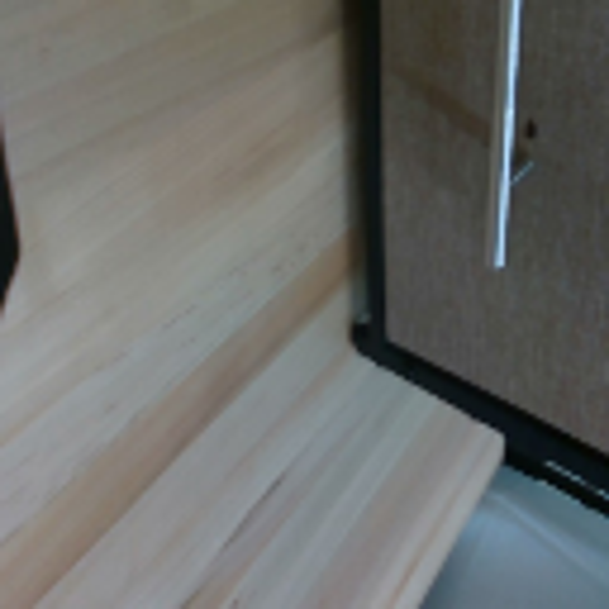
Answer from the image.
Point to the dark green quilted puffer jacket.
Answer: I don't see any dark green quilted puffer jacket in this image.
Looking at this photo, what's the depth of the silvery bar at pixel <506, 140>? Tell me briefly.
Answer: Estimated at 309mm.
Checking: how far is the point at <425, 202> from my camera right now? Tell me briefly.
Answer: Roughly 379mm.
